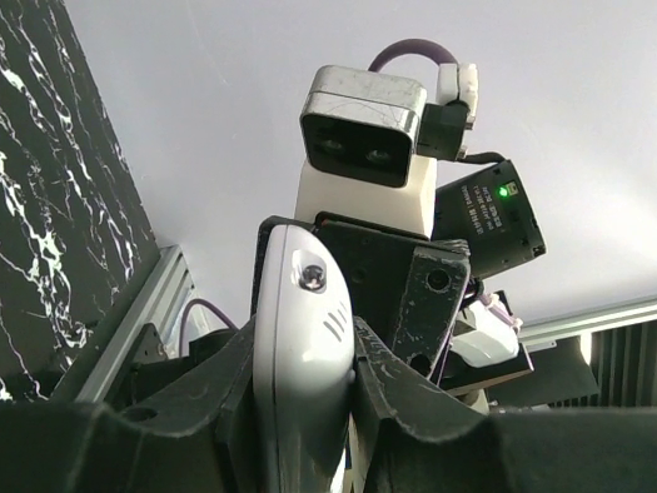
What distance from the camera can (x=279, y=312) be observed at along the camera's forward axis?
9.2cm

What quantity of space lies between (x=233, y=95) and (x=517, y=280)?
545 mm

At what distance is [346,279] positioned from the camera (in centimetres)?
20.1

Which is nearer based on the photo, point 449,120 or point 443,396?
point 443,396

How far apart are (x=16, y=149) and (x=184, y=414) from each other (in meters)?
0.428

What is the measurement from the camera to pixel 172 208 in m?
0.739

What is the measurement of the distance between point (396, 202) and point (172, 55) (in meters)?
0.564

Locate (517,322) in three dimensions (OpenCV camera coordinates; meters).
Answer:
(0.202, 0.081, 0.525)

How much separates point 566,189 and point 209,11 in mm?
584

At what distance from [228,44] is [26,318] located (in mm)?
447

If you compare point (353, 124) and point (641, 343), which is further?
point (641, 343)

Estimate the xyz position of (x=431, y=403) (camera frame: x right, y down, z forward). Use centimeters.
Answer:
(1.7, 2.6, 8.1)

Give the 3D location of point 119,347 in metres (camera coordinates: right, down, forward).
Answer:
(-0.218, 0.105, 0.497)

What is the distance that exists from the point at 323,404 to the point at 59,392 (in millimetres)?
380

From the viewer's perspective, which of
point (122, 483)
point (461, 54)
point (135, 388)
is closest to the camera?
point (122, 483)

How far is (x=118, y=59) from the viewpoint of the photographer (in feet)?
2.106

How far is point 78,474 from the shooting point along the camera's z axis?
3.0cm

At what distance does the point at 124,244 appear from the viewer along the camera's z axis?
22.76 inches

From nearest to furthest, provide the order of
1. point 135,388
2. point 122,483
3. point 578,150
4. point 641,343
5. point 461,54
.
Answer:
point 122,483 → point 135,388 → point 461,54 → point 578,150 → point 641,343

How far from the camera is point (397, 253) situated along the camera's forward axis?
0.644 feet

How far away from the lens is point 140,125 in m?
0.678

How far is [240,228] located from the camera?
30.04 inches

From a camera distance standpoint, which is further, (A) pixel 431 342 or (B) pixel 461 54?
(B) pixel 461 54
